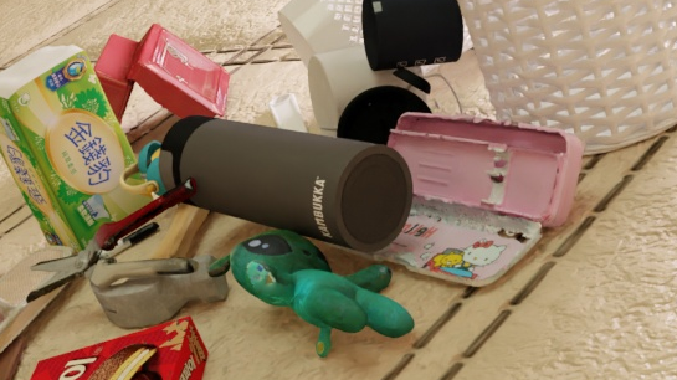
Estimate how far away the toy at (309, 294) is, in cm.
84.6
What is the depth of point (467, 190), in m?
0.87
